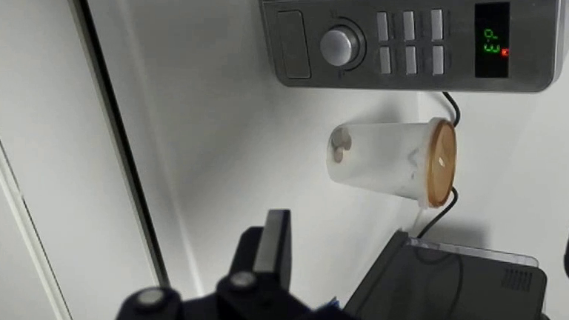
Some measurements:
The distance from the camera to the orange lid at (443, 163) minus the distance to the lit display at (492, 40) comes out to 19.1 cm.
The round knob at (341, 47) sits 42.0 cm from the camera.
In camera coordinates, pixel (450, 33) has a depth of 37.8 cm.
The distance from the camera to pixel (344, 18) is 41.9 cm.
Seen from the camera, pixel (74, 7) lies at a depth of 40.7 cm.
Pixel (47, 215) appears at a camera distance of 55.2 cm.
